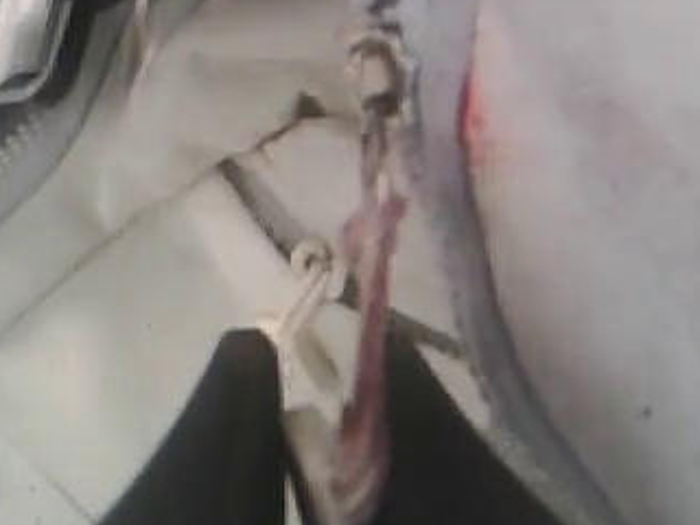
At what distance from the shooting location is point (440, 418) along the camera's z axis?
3.86 inches

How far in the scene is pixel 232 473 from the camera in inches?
3.53

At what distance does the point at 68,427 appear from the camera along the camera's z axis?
0.256 meters

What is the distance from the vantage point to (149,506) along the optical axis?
0.279 feet

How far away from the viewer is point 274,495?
10.6 centimetres

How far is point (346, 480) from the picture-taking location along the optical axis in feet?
0.349

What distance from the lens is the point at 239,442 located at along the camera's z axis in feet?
0.309

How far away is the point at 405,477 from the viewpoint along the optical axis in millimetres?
90

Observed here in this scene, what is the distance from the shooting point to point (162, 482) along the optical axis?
8.8cm
